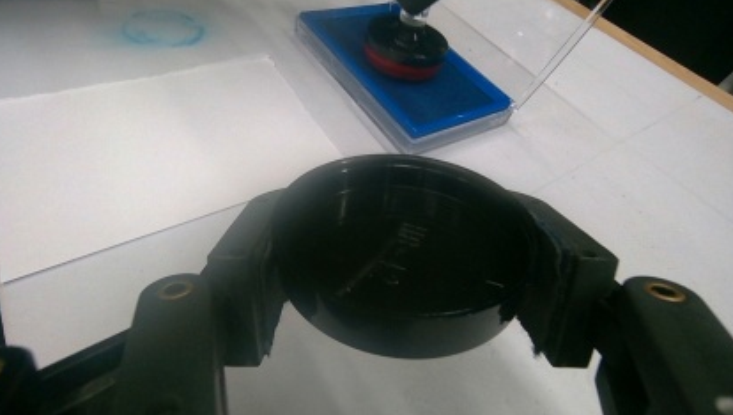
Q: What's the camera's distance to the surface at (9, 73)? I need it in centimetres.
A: ~19.8 centimetres
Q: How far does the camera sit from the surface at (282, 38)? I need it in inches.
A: ~10.5 inches
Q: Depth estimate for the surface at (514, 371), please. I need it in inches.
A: ~6.0 inches
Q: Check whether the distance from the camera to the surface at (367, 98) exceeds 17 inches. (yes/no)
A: no
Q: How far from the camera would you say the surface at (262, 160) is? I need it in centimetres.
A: ~19.4 centimetres
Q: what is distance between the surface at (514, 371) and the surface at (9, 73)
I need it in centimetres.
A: ~28.3 centimetres
